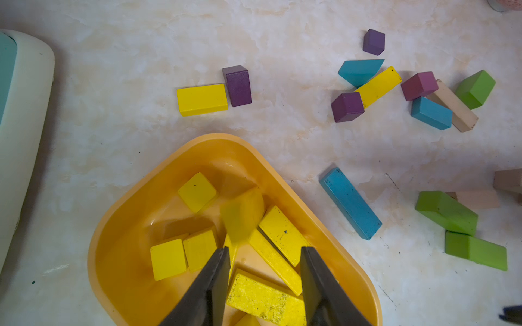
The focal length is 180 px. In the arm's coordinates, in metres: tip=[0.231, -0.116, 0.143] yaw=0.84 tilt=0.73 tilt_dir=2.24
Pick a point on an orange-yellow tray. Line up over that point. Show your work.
Orange-yellow tray: at (149, 216)
Where the gripper would land: (246, 228)
Gap right in the picture ~ -0.106 m
Gap up in the picture ~ 0.015 m
Picture right, in the arm's axes = (cos(yaw), sin(yaw)) = (cos(0.84), sin(0.84)) = (0.667, 0.745)
Picture up, in the arm's axes = (-sin(yaw), cos(yaw)) = (-0.745, 0.667)
Move = gap right * picture right + gap up * picture up = -0.106 * (0.667, 0.745) + 0.015 * (-0.745, 0.667) = (-0.082, -0.069) m
Goal = tip + move = (0.231, -0.116) + (-0.082, -0.069) = (0.149, -0.185) m
Length of the move = sqrt((-0.082)**2 + (-0.069)**2) = 0.107 m
Lined up already (within 0.02 m)? 0.107 >= 0.02, so no
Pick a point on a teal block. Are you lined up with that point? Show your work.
Teal block: at (357, 71)
Where the gripper would land: (246, 228)
Gap right in the picture ~ 0.162 m
Gap up in the picture ~ 0.209 m
Picture right, in the arm's axes = (cos(yaw), sin(yaw)) = (cos(0.84), sin(0.84)) = (0.667, 0.745)
Picture up, in the arm's axes = (-sin(yaw), cos(yaw)) = (-0.745, 0.667)
Move = gap right * picture right + gap up * picture up = 0.162 * (0.667, 0.745) + 0.209 * (-0.745, 0.667) = (-0.048, 0.260) m
Goal = tip + move = (0.231, -0.116) + (-0.048, 0.260) = (0.183, 0.144) m
Length of the move = sqrt((-0.048)**2 + 0.260**2) = 0.264 m
Lined up (within 0.02 m)? 0.264 >= 0.02, so no
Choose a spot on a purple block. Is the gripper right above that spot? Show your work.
Purple block: at (234, 74)
Where the gripper would land: (246, 228)
Gap right in the picture ~ -0.021 m
Gap up in the picture ~ 0.177 m
Picture right, in the arm's axes = (cos(yaw), sin(yaw)) = (cos(0.84), sin(0.84)) = (0.667, 0.745)
Picture up, in the arm's axes = (-sin(yaw), cos(yaw)) = (-0.745, 0.667)
Move = gap right * picture right + gap up * picture up = -0.021 * (0.667, 0.745) + 0.177 * (-0.745, 0.667) = (-0.146, 0.102) m
Goal = tip + move = (0.231, -0.116) + (-0.146, 0.102) = (0.085, -0.014) m
Length of the move = sqrt((-0.146)**2 + 0.102**2) = 0.178 m
Lined up (within 0.02 m)? 0.178 >= 0.02, so no
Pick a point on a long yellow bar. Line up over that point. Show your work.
Long yellow bar: at (372, 91)
Where the gripper would land: (246, 228)
Gap right in the picture ~ 0.186 m
Gap up in the picture ~ 0.184 m
Picture right, in the arm's axes = (cos(yaw), sin(yaw)) = (cos(0.84), sin(0.84)) = (0.667, 0.745)
Picture up, in the arm's axes = (-sin(yaw), cos(yaw)) = (-0.745, 0.667)
Move = gap right * picture right + gap up * picture up = 0.186 * (0.667, 0.745) + 0.184 * (-0.745, 0.667) = (-0.013, 0.261) m
Goal = tip + move = (0.231, -0.116) + (-0.013, 0.261) = (0.218, 0.145) m
Length of the move = sqrt((-0.013)**2 + 0.261**2) = 0.261 m
Lined up already (within 0.02 m)? 0.261 >= 0.02, so no
